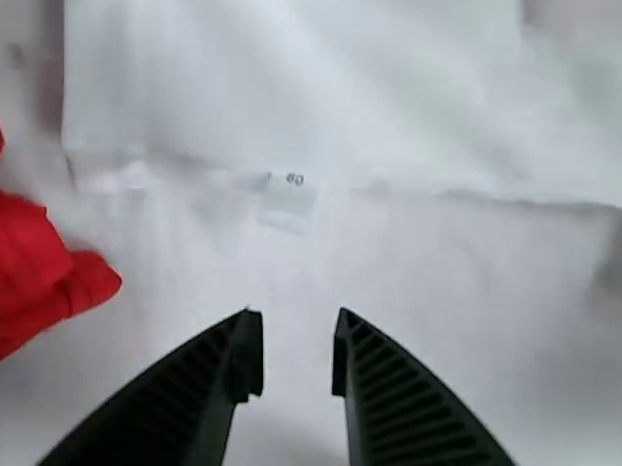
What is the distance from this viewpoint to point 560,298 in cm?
21.2

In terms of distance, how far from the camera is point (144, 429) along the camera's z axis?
90 mm

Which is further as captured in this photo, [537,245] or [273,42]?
[537,245]

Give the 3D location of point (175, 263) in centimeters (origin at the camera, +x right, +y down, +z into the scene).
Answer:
(-4.6, 1.0, 19.2)

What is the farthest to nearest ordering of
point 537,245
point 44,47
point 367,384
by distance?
point 537,245 > point 44,47 > point 367,384

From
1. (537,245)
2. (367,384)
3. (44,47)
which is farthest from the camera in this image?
(537,245)

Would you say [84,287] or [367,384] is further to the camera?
[84,287]

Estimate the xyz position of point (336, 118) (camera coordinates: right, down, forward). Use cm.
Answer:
(0.7, -3.4, 17.1)

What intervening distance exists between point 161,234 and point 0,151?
0.052 m

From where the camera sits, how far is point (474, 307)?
21.1 centimetres

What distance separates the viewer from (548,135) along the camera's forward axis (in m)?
0.180

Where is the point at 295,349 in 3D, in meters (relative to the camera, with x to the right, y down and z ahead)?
(-0.006, 0.044, 0.216)

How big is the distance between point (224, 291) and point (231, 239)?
2.2 centimetres

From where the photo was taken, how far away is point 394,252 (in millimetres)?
197

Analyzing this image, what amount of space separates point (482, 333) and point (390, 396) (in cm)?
12.8

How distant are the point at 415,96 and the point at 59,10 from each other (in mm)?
100

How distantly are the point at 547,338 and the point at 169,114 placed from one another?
160 mm

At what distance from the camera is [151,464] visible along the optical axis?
0.273 feet

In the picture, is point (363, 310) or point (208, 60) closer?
point (208, 60)

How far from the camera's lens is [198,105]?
16.6cm

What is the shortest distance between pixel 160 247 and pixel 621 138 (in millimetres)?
149

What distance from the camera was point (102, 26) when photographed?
0.153m

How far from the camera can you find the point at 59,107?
0.163 meters
